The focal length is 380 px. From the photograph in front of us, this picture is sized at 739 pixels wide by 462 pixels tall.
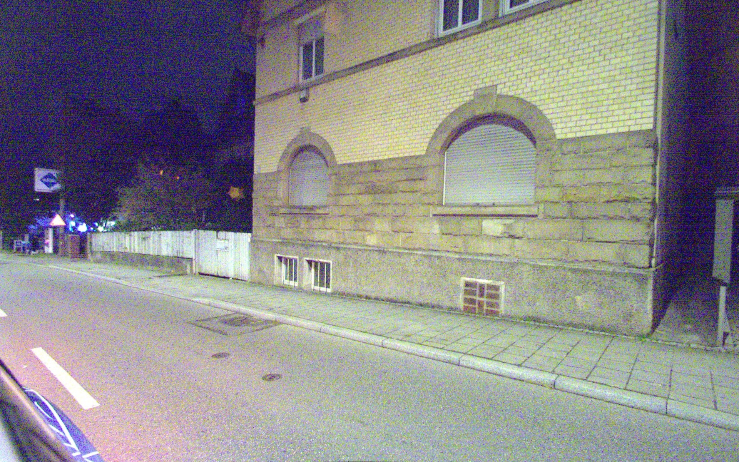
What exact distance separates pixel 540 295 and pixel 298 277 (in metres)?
5.69

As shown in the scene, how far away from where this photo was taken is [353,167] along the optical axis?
27.5 ft

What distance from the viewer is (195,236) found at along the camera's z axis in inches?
522

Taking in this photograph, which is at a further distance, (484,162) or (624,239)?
(484,162)

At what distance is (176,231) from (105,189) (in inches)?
657

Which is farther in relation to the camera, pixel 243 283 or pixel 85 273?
pixel 85 273

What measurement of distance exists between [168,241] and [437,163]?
11843 millimetres

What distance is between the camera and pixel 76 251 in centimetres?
2508

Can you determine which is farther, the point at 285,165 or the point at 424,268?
the point at 285,165

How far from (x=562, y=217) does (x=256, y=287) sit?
305 inches

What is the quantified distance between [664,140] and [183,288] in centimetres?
1069

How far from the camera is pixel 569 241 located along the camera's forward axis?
5.54 metres

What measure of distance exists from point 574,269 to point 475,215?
1.73m

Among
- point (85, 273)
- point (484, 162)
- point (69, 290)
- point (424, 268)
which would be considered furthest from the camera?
point (85, 273)

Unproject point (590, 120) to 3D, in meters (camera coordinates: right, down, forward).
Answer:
(3.22, -1.50, 5.45)

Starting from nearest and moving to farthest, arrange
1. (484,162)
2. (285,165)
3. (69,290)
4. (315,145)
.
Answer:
1. (484,162)
2. (315,145)
3. (285,165)
4. (69,290)

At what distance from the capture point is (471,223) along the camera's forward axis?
21.5ft

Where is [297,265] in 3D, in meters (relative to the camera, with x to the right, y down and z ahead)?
(-1.73, 0.92, 10.10)

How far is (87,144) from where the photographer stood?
27.3 meters

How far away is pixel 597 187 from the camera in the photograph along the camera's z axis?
5.33 m

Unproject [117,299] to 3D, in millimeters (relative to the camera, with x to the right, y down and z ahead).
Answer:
(-5796, 1603, 9051)

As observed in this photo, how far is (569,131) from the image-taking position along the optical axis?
18.3ft

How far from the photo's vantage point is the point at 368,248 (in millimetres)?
8015
